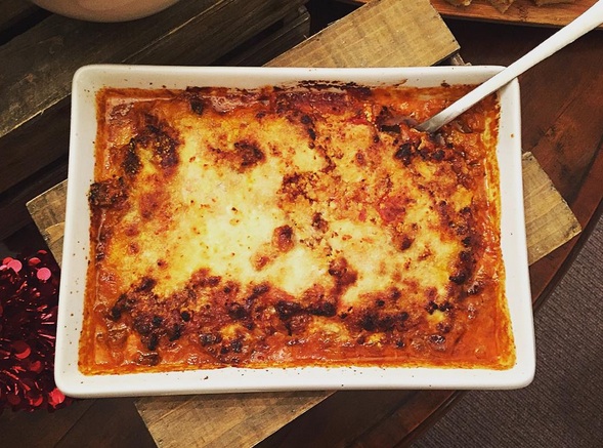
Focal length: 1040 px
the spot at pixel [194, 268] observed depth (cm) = 74.1
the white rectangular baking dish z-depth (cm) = 73.3
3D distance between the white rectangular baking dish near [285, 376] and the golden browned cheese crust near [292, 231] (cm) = 10.4
